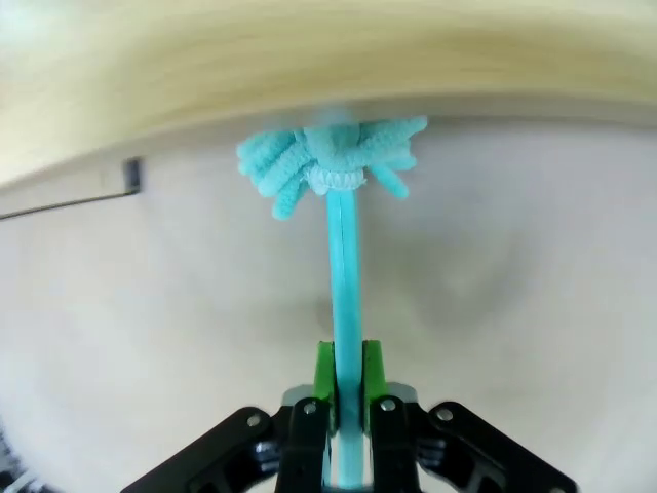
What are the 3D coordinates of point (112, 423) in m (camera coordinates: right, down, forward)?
(-0.205, 0.165, 0.309)

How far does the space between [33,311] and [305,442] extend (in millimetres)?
369

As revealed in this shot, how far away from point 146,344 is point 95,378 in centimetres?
9.8

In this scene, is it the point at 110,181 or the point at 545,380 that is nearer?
the point at 545,380

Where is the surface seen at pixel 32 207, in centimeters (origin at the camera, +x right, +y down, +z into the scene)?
(-26.1, -4.5, 27.0)

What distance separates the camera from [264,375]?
0.766 feet

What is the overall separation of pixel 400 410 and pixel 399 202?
4.42 inches

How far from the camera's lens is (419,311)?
19.3 centimetres

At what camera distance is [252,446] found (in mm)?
88

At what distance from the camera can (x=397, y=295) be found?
194mm

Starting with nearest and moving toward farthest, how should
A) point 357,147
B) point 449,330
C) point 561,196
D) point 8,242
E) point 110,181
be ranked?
point 357,147 < point 561,196 < point 449,330 < point 110,181 < point 8,242

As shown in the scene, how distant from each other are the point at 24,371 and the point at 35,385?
0.086 feet

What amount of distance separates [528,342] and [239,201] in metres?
0.179

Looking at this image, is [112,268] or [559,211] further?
[112,268]

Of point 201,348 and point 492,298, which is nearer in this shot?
point 492,298

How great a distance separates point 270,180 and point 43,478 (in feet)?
2.418

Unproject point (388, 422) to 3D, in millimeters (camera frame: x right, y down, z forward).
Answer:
(19, 44, 92)

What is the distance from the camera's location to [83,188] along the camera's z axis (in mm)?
242

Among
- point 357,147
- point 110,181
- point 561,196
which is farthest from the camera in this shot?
point 110,181

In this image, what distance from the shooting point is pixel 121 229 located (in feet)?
0.788

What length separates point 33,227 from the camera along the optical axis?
27.6cm

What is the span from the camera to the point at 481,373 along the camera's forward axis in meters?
0.191

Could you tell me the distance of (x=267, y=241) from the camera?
0.209 meters
